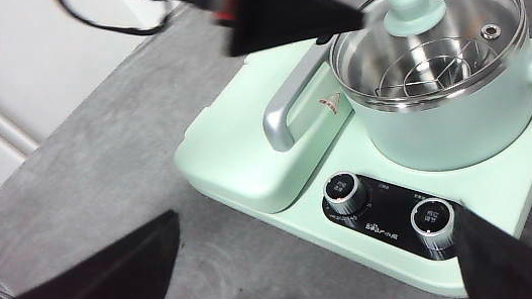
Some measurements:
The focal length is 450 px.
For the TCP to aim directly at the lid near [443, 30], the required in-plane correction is 10.0 cm to the right and 0.4 cm up.
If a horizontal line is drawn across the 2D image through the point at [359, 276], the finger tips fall above it.
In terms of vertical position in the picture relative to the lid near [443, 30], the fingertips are further down.
